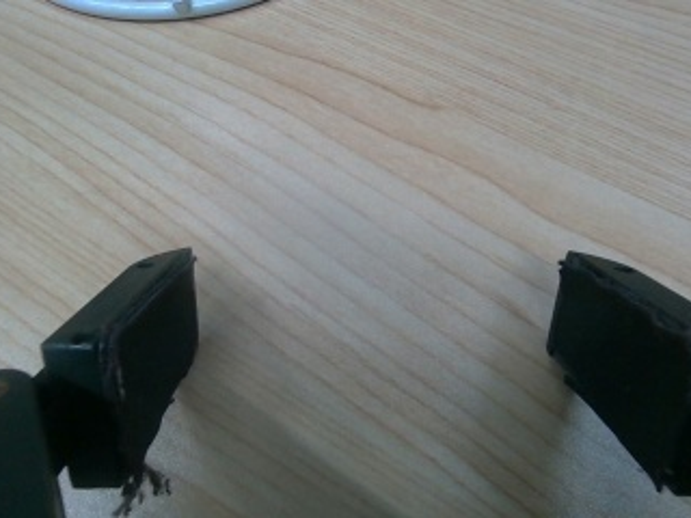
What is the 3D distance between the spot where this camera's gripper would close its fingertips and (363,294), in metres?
0.002

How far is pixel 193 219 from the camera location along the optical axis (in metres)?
0.121

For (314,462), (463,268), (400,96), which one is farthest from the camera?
(400,96)

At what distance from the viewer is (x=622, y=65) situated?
0.499 feet

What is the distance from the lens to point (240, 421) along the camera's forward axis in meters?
0.100

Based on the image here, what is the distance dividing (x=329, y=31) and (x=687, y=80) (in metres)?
0.115

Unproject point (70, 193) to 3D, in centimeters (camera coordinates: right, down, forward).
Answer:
(-7.6, -1.8, 12.5)

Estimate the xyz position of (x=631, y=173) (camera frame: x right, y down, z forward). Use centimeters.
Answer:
(7.9, -2.4, 13.2)

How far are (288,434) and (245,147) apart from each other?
7.8 centimetres

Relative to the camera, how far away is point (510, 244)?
0.121 m

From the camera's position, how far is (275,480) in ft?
0.313

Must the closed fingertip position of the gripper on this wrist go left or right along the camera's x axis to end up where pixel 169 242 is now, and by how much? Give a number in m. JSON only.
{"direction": "left", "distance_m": 0.050}

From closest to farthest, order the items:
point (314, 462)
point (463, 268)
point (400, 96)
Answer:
point (314, 462) → point (463, 268) → point (400, 96)

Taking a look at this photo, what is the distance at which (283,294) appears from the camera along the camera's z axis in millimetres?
113

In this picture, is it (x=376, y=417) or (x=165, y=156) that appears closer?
(x=376, y=417)

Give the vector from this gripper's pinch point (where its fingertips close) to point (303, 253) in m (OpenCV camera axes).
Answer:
(-0.015, -0.008, 0.004)

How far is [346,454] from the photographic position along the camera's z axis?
98 mm

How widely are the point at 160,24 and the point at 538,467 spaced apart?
0.172 metres

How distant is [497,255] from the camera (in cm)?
11.9

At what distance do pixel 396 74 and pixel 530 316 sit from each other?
8.4 cm

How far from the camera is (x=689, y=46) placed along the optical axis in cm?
15.7

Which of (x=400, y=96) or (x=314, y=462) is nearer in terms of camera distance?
(x=314, y=462)

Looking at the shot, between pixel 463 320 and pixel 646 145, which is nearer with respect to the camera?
pixel 463 320

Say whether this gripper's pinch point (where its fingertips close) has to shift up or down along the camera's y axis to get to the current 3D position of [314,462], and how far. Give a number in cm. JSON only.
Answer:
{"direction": "down", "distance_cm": 3.6}

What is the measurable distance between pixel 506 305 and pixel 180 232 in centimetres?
8.4

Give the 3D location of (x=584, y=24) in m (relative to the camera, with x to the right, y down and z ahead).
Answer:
(0.081, -0.079, 0.161)
